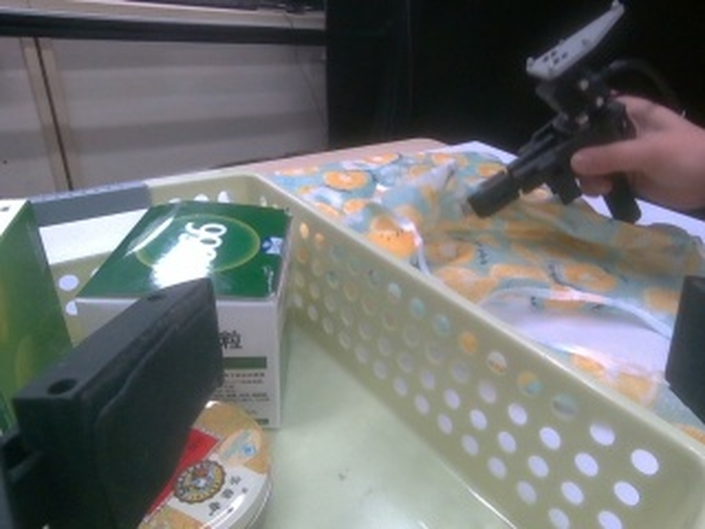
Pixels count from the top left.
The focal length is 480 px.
In camera coordinates, point [364, 278] has a depth of 9 inches.
From the viewpoint of this photo, point [465, 477] is 8 inches away.
The 3D distance between point [364, 278] and point [322, 488] comes to 4 inches.
Point [576, 60] lies at roughly 13 inches from the camera.
The actual distance between point [346, 466] and point [576, 60] is close to 12 inches.
The vector from point [465, 477] to point [278, 67] has a length of 69 inches.
